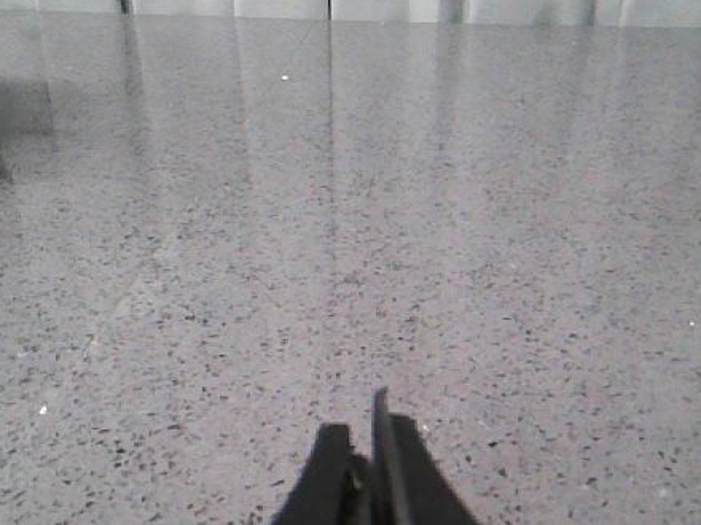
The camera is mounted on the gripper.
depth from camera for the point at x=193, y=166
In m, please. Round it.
0.41 meters.
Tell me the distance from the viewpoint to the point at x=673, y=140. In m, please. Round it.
0.45 meters.
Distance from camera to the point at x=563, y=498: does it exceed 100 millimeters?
Yes.
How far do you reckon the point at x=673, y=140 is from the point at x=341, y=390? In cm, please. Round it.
30 centimeters.
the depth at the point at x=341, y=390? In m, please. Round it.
0.25 meters.
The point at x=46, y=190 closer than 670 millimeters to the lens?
Yes.
